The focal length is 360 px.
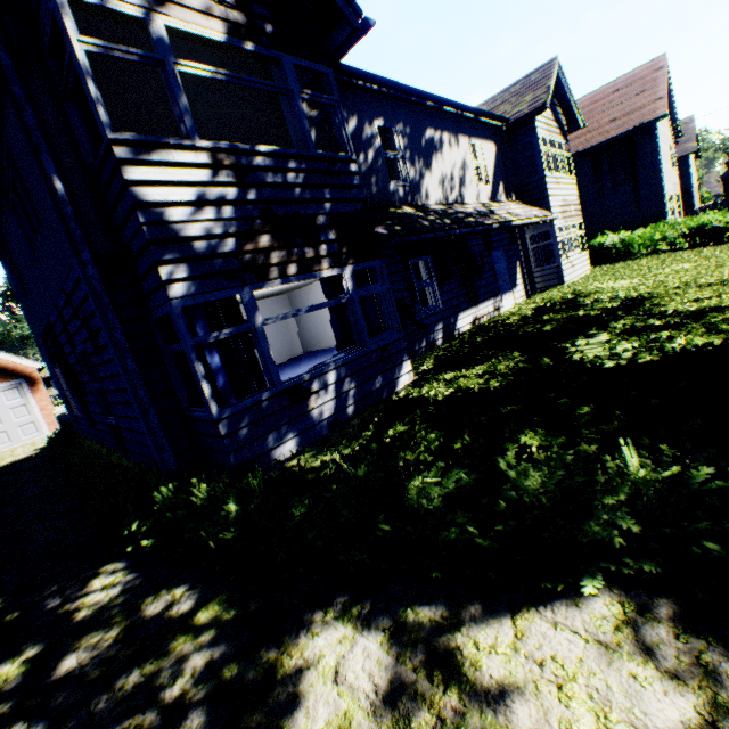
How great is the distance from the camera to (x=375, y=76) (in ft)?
28.4

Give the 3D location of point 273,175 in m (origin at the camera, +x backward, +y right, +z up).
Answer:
(-5.67, -1.41, 2.93)

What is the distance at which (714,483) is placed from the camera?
2.50 meters

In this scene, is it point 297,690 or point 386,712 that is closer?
point 386,712

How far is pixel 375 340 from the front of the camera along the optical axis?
759 centimetres

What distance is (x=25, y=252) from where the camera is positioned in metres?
7.45

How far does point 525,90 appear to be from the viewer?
48.0 ft

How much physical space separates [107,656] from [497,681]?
342 cm

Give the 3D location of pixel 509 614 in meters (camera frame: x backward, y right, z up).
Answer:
(-2.62, 1.05, -1.80)

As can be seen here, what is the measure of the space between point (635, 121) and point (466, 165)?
1749 centimetres

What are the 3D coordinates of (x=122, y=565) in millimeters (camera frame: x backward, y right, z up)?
(-4789, -3180, -2641)

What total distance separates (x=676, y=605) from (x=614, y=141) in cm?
2842

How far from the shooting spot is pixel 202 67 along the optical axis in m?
4.99

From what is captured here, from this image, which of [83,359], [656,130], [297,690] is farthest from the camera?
[656,130]

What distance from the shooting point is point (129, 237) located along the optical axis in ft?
15.7

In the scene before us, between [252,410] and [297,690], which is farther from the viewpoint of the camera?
[252,410]

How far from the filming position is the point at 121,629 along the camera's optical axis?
11.9 feet

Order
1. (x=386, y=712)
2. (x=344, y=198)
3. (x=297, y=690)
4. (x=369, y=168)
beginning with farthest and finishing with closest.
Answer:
(x=369, y=168)
(x=344, y=198)
(x=297, y=690)
(x=386, y=712)

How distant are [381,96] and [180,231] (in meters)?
7.62

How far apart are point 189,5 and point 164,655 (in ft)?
25.0

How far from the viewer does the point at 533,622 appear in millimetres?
2520

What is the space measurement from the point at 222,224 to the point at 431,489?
436 centimetres

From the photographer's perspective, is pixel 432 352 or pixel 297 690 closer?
pixel 297 690
